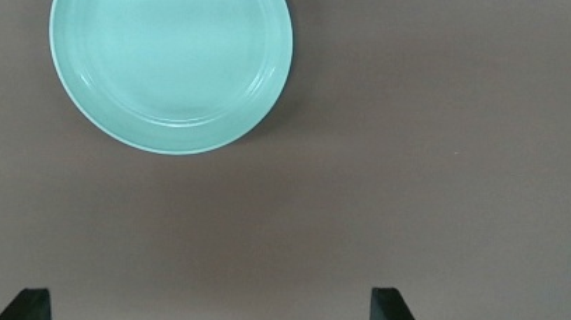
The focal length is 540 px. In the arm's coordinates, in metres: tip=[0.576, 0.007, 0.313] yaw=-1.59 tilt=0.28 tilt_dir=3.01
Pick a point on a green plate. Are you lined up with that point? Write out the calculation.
Green plate: at (172, 25)
Going straight down, the gripper lands at: (244, 34)
Gap right in the image ≈ -0.060 m
Gap up in the image ≈ 0.008 m
Image right, in the arm's axes = (cos(yaw), sin(yaw)) = (cos(-1.59), sin(-1.59)) = (-0.019, -1.000)
Image up, in the arm's axes = (-sin(yaw), cos(yaw)) = (1.000, -0.019)
Move = gap right × image right + gap up × image up = -0.060 × (-0.019, -1.000) + 0.008 × (1.000, -0.019) = (0.009, 0.060) m
Target = tip + move = (0.576, 0.007) + (0.009, 0.060) = (0.585, 0.067) m
Distance to move = √(0.009² + 0.060²) = 0.061 m
Lined up (within 0.02 m)? 0.061 ≥ 0.02, so no
